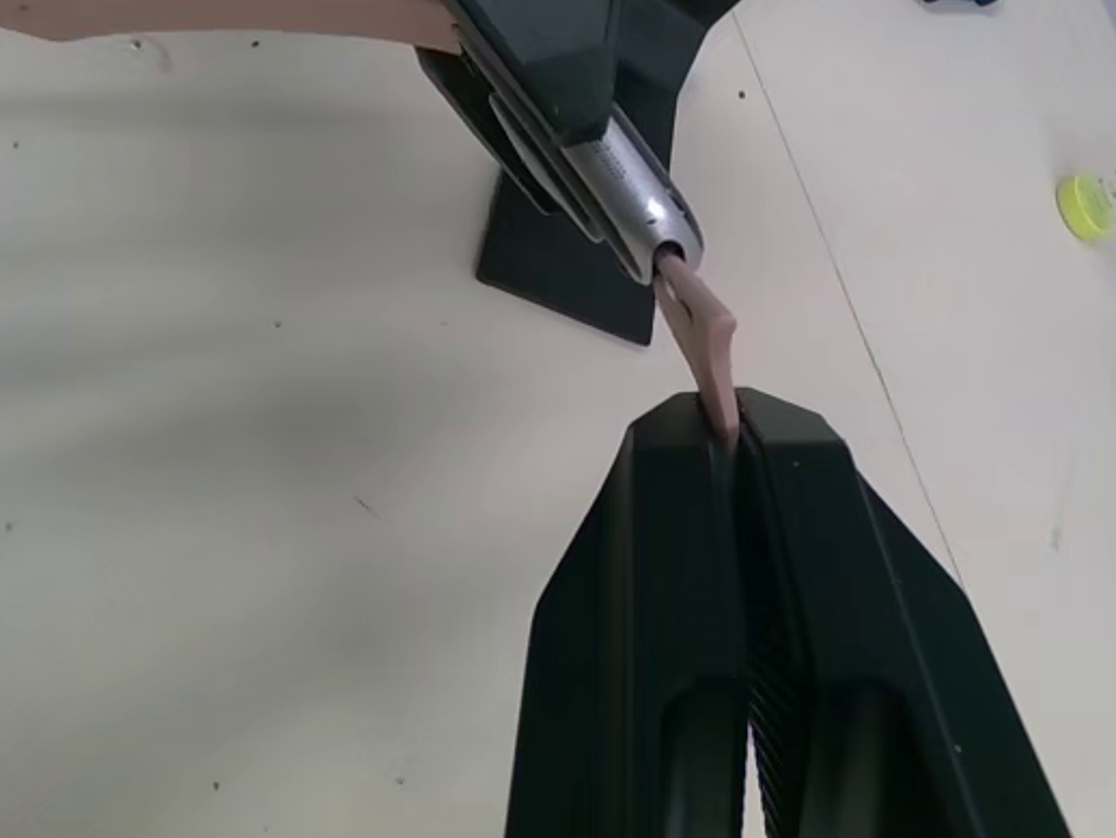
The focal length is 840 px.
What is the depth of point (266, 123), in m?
0.19
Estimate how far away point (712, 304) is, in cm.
8.5
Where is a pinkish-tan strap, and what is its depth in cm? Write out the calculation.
Location: (701, 322)
Opposite edges: (672, 255), (738, 405)
Apparent size = √((738 - 672)² + (405 - 255)²) = 164 px
Real size ≈ 1.8 cm
Depth = focal length · real size / apparent size = 840 · 1.8 / 164 = 9.2 cm
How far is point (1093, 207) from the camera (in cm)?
43.2
